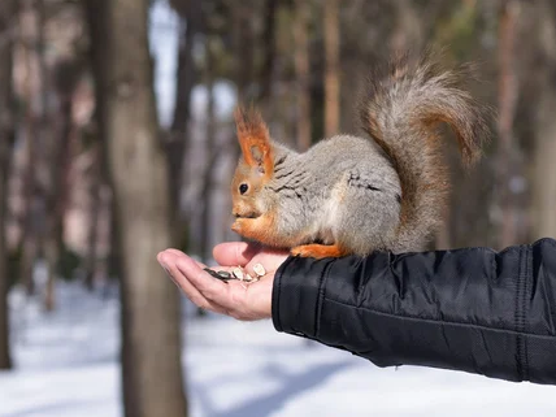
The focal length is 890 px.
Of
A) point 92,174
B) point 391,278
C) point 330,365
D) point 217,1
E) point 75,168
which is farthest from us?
point 75,168

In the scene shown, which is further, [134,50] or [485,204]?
[485,204]

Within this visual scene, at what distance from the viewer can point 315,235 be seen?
2002 millimetres

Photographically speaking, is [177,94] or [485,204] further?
[485,204]

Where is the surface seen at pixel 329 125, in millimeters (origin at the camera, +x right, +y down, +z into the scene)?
(632, -1023, 10926)

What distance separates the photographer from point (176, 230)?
5327 mm

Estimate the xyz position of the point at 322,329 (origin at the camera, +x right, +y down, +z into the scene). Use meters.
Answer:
(0.09, 0.24, 1.75)

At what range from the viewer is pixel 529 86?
16311 millimetres

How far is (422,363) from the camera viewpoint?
177 cm

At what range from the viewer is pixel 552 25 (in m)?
8.99

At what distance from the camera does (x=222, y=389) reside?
6.57m

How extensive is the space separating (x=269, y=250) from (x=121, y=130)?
2.70 meters

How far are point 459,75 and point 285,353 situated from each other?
6.80 meters

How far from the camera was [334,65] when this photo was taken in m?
10.9

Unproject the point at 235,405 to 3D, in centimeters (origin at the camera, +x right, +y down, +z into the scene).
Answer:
(-28, 133, 596)

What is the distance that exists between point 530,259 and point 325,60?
1058 centimetres

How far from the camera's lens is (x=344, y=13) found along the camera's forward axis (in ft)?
45.1

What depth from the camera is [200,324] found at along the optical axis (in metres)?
12.5

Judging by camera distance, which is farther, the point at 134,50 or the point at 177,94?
the point at 177,94

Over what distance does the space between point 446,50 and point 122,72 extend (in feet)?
9.16

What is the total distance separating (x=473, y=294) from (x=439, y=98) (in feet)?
1.49

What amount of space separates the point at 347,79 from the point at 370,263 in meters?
10.5

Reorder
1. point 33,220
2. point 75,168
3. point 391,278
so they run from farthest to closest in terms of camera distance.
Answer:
point 75,168 → point 33,220 → point 391,278
